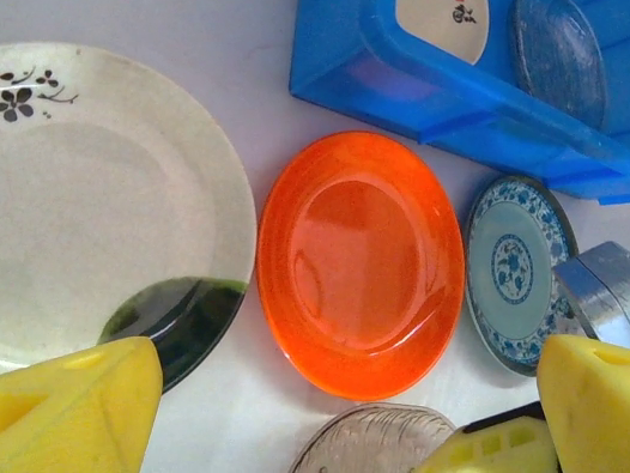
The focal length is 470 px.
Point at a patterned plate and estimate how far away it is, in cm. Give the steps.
Position in the image: (513, 270)
Edges: (520, 176), (523, 375)
Span in pixels = √((523 - 520)² + (375 - 176)²) = 199 px
True span ≈ 14.8 cm
Distance = focal length × true span / span in pixels = 470 × 14.8 / 199 = 35.0 cm
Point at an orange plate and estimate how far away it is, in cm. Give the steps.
Position in the image: (357, 258)
Edges: (359, 132), (359, 401)
Span in pixels = 401 - 132 = 269 px
True span ≈ 14.7 cm
Distance = focal length × true span / span in pixels = 470 × 14.7 / 269 = 25.7 cm
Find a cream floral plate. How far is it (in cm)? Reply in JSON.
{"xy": [89, 210], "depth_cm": 19.8}
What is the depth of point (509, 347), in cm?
34.1
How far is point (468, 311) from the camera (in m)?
0.330
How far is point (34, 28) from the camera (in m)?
0.201
